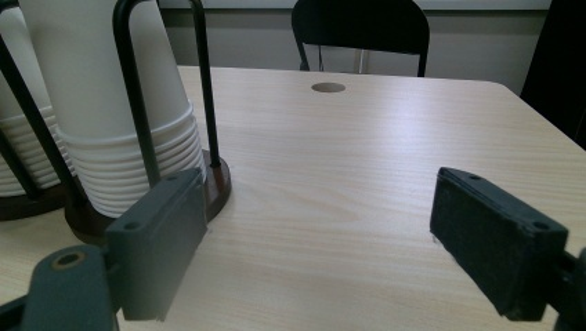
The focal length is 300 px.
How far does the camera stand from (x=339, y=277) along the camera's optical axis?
6.18 inches

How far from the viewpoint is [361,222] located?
0.192m

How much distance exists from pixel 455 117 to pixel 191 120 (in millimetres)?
288

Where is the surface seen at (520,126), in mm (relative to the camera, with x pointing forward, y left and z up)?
(314, -240, 41)

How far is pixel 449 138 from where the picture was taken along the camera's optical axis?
11.50 inches

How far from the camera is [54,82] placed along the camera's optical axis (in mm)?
146

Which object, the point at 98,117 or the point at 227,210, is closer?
the point at 98,117

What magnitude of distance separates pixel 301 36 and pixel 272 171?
35.51 inches

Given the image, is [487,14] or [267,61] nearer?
[487,14]

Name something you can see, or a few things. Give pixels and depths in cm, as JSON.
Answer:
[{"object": "stacked cups", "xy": [104, 88], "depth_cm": 14.4}]

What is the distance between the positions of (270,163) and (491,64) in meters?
1.482

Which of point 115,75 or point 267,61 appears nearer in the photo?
point 115,75

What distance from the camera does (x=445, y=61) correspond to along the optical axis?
1.381 m

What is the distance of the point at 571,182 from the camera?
22.6 cm

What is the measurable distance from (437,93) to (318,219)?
1.013 feet

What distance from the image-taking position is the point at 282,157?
0.263m

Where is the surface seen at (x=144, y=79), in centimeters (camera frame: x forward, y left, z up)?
(15.2, 7.5, 4.4)

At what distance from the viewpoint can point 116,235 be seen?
6.4cm
